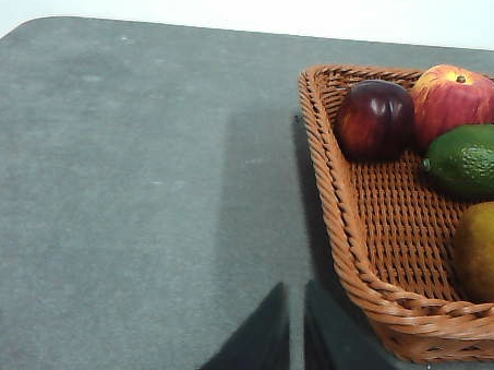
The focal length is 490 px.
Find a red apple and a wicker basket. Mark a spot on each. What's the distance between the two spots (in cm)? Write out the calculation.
Red apple: pixel (453, 95), depth ≈ 37.7 cm
Wicker basket: pixel (389, 225), depth ≈ 33.3 cm
Gap across the image ≈ 11.0 cm
Depth gap = 37.7 - 33.3 = 4.4 cm
Distance = sqrt(gap across the image^2 + depth gap^2) = sqrt(11.0^2 + 4.4^2) = 11.8 cm
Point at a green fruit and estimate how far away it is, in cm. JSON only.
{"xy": [477, 160], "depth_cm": 33.9}
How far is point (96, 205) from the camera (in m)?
0.333
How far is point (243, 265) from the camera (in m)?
0.299
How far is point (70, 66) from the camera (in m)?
0.530
